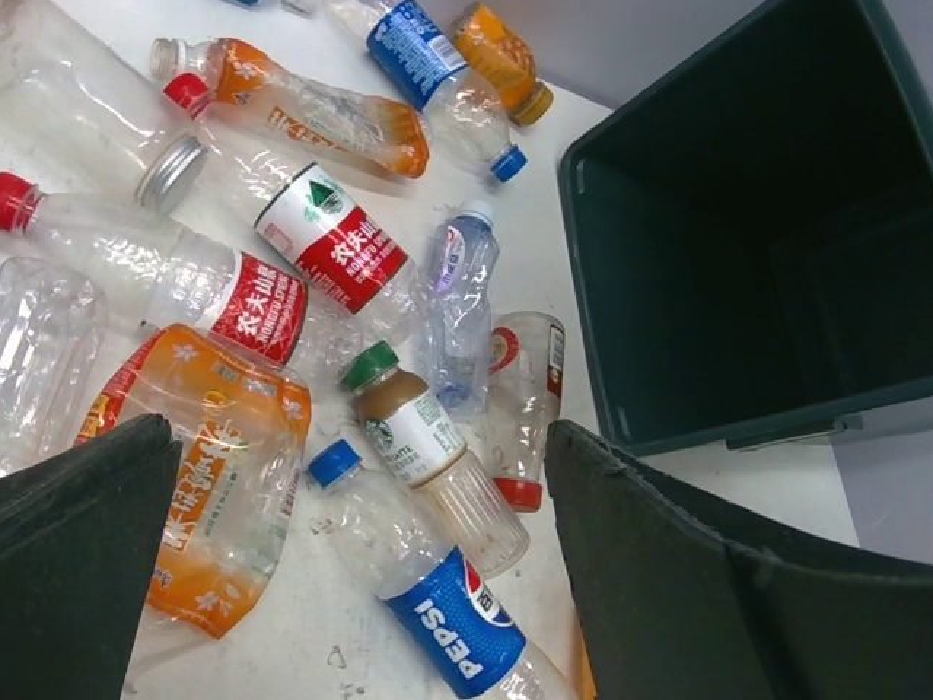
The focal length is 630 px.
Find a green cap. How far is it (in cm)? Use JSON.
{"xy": [375, 360], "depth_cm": 41.4}
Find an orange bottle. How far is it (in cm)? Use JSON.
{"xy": [341, 120], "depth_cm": 45.8}
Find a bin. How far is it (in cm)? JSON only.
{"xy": [783, 269], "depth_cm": 69.6}
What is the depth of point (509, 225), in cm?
58.1
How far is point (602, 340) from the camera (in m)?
0.568
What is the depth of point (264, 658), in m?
0.366
